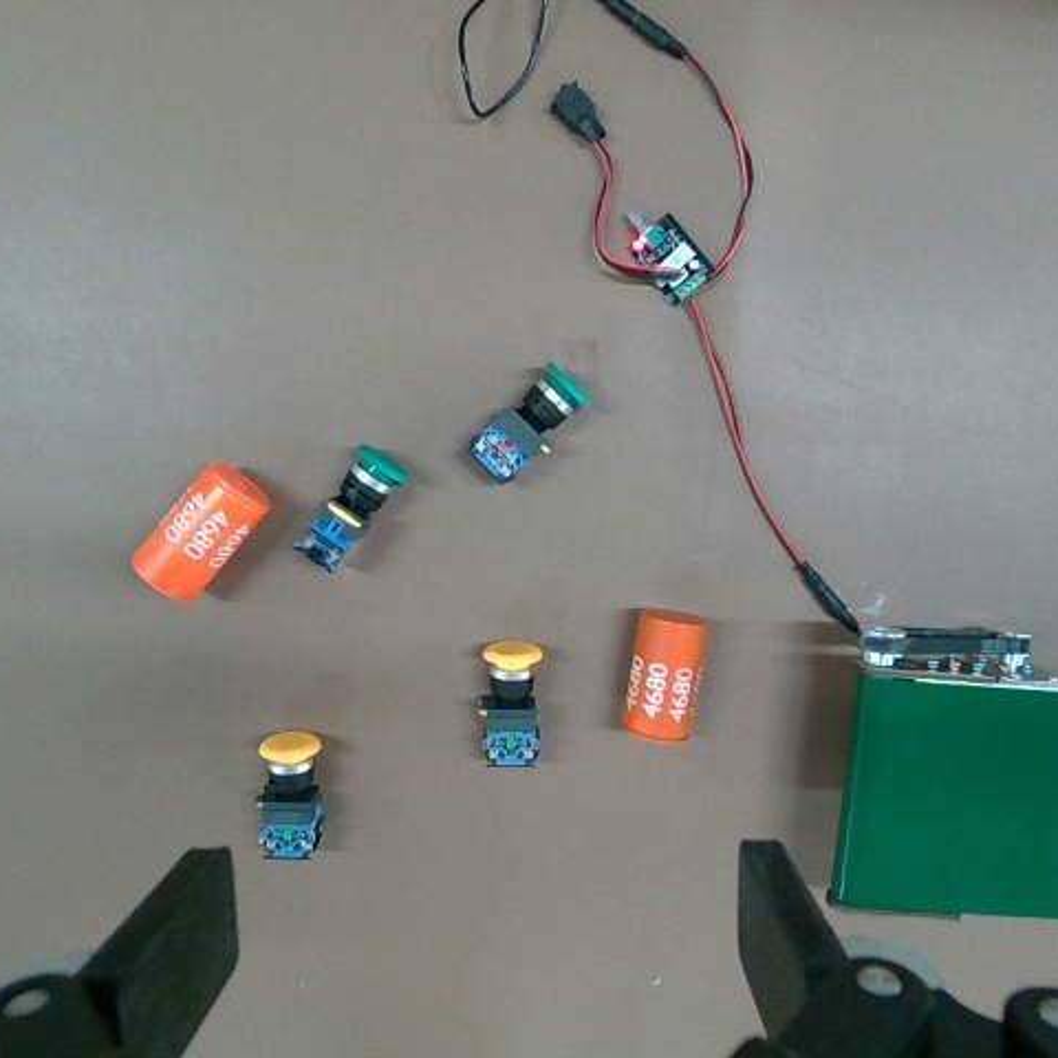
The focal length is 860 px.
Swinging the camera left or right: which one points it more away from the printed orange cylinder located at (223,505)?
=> Right
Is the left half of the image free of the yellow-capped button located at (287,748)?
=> No
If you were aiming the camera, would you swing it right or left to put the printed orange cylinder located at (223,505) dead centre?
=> Left
